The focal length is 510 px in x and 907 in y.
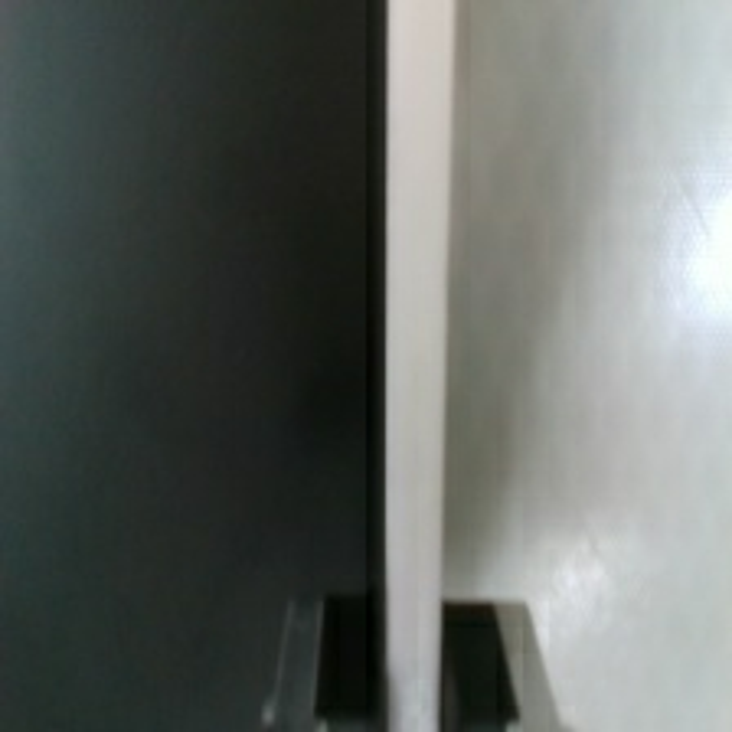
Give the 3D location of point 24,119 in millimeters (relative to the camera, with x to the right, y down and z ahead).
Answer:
(-70, -27, 104)

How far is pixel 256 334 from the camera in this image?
110mm

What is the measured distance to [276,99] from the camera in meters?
0.102

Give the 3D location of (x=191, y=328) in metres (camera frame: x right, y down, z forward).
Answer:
(-0.038, -0.004, 0.110)

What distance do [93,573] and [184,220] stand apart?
5.2 centimetres

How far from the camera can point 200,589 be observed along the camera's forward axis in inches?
4.68

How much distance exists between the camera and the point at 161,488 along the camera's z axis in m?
0.115

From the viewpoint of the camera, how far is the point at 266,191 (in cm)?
10.5

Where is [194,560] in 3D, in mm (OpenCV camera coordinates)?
(-40, 26, 118)

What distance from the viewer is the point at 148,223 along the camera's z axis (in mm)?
107

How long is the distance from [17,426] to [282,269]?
63 mm

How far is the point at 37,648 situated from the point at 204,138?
0.264 feet

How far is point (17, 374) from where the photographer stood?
0.112 metres

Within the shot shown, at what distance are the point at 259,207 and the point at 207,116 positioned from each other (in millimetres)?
14

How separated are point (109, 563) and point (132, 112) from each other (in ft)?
0.188

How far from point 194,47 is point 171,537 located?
6.0 cm

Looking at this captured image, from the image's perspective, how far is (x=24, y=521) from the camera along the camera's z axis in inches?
4.63

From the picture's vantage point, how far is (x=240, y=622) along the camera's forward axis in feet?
0.395
